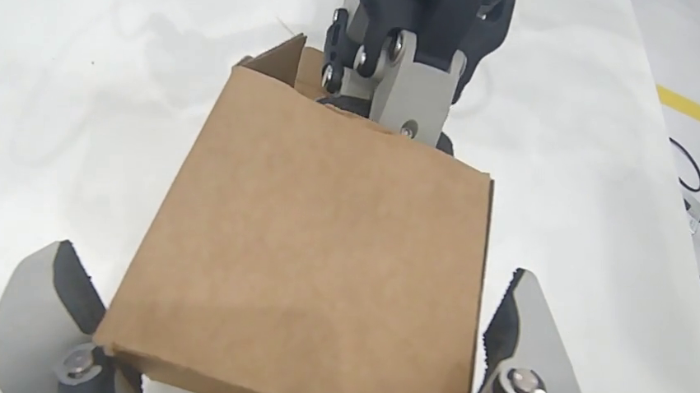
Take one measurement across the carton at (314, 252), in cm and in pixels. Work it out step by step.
Real size: about 8.3 cm
Endpoints: (174, 179), (476, 337)
Size in the image = sqrt((476 - 174)^2 + (337 - 179)^2) = 341 px
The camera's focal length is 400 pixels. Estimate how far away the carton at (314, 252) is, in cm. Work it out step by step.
Distance from the camera = focal length * real size / size in the image = 400 * 8.3 / 341 = 9.7 cm
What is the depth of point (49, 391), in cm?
7.5
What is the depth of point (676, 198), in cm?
27.4
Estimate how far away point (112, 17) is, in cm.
20.6
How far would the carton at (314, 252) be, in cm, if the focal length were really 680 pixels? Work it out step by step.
Distance from the camera = focal length * real size / size in the image = 680 * 8.3 / 341 = 16.6 cm
